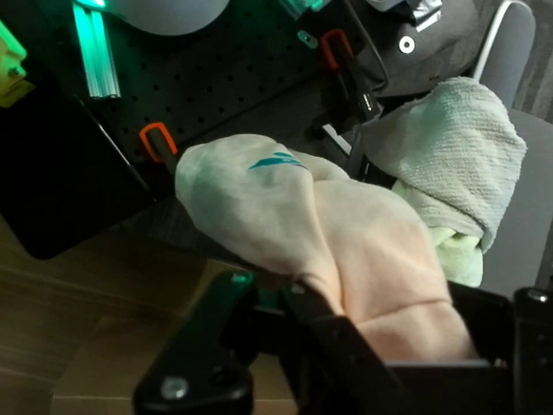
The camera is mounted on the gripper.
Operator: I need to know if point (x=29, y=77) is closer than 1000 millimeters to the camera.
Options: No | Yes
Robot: Yes
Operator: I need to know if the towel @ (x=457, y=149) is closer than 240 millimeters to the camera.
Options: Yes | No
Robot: No
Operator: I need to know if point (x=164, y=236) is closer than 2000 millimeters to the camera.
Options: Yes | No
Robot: Yes
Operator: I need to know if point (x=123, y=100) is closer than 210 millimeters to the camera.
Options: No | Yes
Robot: No
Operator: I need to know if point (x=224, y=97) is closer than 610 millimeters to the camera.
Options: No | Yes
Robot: Yes
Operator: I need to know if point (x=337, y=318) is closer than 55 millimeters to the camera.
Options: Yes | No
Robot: No
